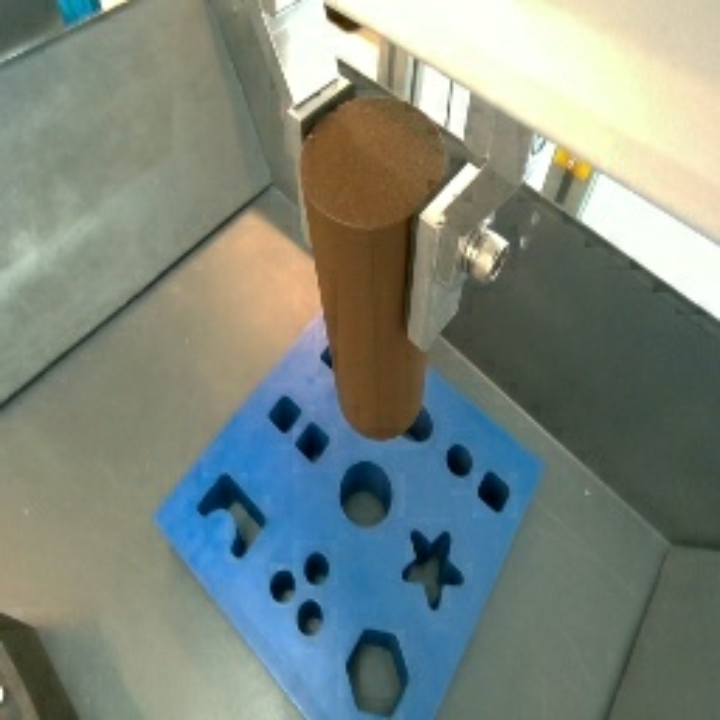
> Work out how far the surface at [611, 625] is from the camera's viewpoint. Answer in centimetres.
36.7 centimetres
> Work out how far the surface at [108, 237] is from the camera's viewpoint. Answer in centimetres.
48.8 centimetres
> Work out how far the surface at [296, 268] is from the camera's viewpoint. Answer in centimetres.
53.1 centimetres
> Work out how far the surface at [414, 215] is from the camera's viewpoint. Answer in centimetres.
10.7 centimetres
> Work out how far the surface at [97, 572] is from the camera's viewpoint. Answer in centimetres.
37.4 centimetres
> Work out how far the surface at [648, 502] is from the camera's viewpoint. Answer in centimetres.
39.5 centimetres
